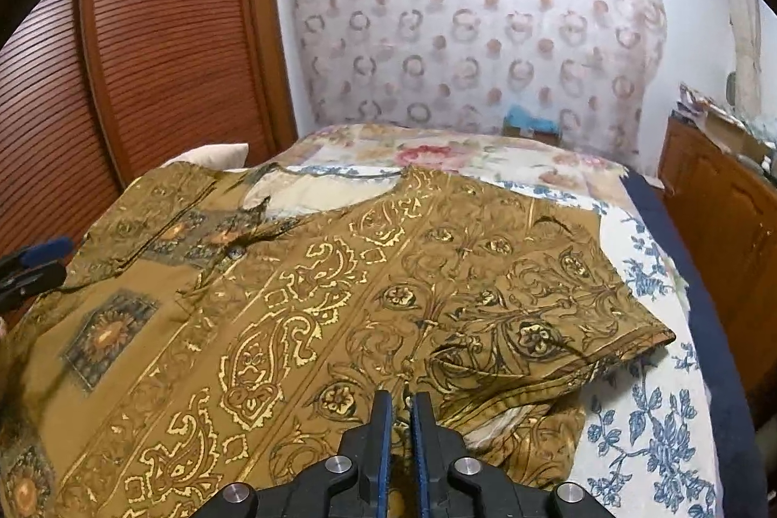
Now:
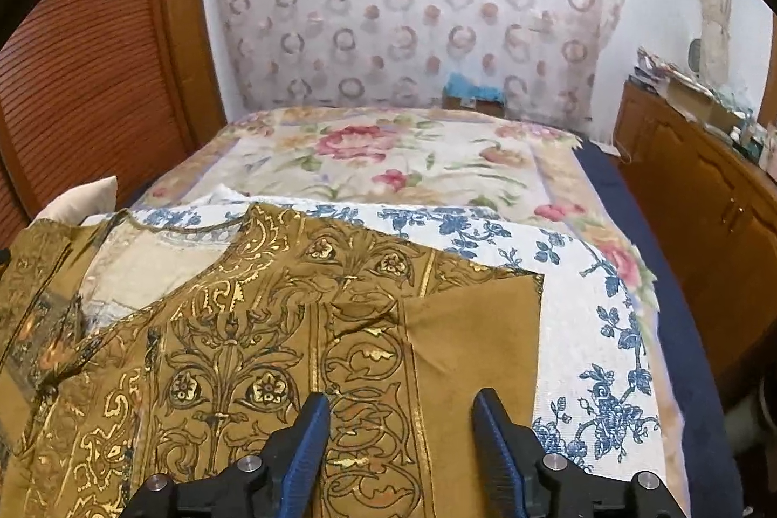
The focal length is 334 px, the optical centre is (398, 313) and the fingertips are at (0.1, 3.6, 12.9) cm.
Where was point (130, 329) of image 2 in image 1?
[324, 218]
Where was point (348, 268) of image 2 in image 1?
[484, 201]
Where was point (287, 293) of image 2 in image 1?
[449, 207]
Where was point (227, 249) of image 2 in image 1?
[395, 186]
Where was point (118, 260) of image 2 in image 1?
[285, 189]
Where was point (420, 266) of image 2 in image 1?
[526, 204]
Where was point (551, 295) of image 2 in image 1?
[603, 227]
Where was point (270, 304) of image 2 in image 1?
[439, 211]
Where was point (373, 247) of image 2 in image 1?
[497, 193]
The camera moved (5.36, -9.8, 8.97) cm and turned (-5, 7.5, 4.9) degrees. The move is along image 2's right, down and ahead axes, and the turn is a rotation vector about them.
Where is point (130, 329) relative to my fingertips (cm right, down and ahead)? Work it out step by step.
Same point in image 1: (324, 218)
Lens distortion: too large to triangulate
Estimated depth ≈ 14.2 cm
Right of the camera ≈ -15.1 cm
Down from the camera ≈ 0.9 cm
Offset = (right, down, depth) - fingertips = (-15.1, 0.9, 14.2) - (0.1, 3.6, 12.9) = (-15.2, -2.7, 1.3) cm
Is that point where the fingertips would close? no
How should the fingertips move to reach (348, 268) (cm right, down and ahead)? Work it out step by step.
Same point in image 1: (484, 201)
Lens distortion: too large to triangulate
Estimated depth ≈ 16.6 cm
Right of the camera = (x - centre x) · depth / focal length = (348 - 398) · 16.6 / 334 = -2.5 cm
Down from the camera = (y - centre y) · depth / focal length = (268 - 313) · 16.6 / 334 = -2.2 cm
Offset = (right, down, depth) - fingertips = (-2.5, -2.2, 16.6) - (0.1, 3.6, 12.9) = (-2.6, -5.8, 3.7) cm
Is that point where the fingertips would close? no
